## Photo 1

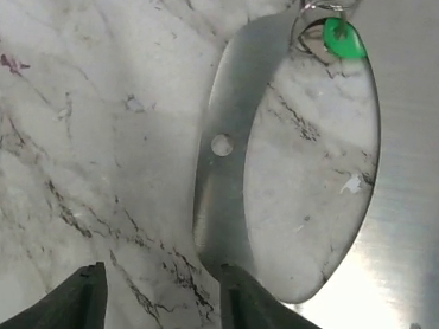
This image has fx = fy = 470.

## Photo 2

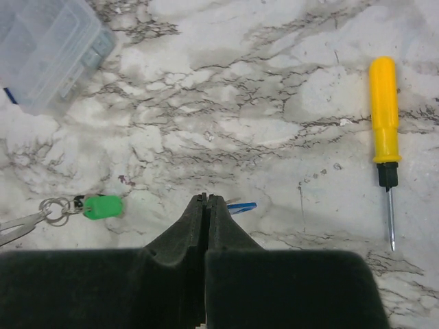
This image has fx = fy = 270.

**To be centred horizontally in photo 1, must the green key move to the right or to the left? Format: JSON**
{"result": "left"}

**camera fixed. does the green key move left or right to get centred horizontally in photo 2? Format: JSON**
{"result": "right"}

